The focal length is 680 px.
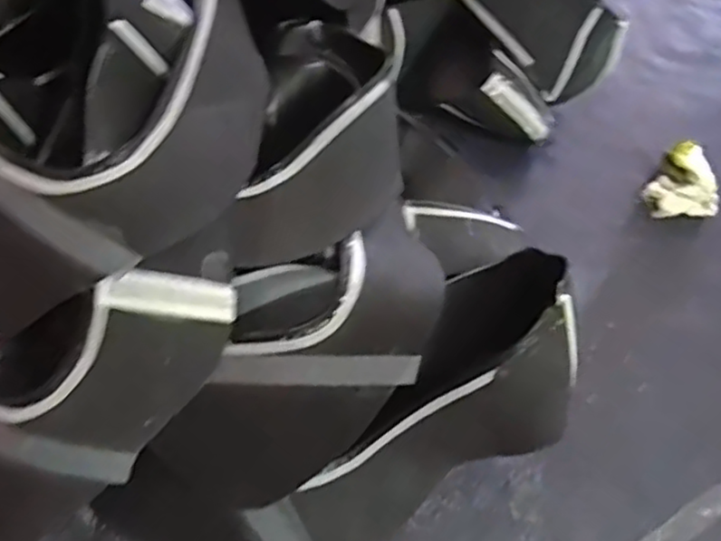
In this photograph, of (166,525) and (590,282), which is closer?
(166,525)

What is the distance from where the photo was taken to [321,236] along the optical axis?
1.171 feet

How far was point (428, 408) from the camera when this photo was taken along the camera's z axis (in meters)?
0.367

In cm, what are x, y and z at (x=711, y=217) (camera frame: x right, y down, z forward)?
(26.0, -4.0, 51.1)

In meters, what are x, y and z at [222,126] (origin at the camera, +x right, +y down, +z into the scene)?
(-0.069, -0.072, 0.335)

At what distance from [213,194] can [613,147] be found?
355 mm

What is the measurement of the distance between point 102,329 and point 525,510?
256 mm

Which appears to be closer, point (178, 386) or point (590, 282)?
point (178, 386)

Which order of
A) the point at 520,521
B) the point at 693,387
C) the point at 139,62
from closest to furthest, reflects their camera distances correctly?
1. the point at 139,62
2. the point at 520,521
3. the point at 693,387

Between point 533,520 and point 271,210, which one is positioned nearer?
point 271,210

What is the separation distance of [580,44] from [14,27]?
38.3 centimetres

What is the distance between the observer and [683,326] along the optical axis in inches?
18.56

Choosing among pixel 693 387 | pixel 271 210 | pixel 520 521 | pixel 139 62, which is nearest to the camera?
pixel 139 62

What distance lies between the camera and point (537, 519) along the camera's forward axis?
1.295ft

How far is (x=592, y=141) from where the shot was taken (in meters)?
0.543

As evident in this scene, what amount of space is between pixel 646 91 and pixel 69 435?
51.1cm

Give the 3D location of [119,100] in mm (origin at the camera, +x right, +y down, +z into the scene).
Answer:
(-114, -80, 316)

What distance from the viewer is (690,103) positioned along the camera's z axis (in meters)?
0.573

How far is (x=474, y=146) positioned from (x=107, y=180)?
12.02 inches

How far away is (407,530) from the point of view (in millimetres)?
386

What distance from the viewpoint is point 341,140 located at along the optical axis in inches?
14.64

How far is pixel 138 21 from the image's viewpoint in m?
0.311

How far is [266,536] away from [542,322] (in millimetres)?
186
